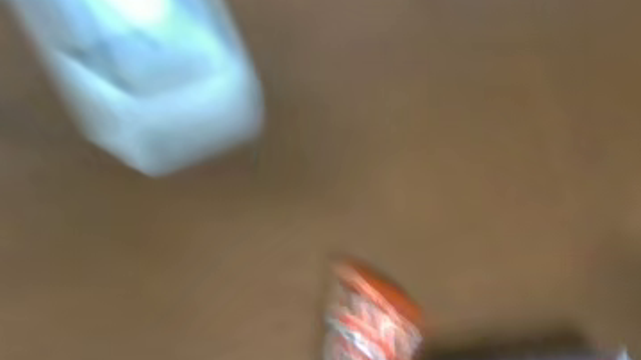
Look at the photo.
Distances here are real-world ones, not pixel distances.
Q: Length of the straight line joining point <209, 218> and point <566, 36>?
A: 340 mm
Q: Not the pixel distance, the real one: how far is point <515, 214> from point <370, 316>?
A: 135 mm
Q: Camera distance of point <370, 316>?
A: 376 mm
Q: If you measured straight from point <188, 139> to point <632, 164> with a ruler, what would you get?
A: 345 mm
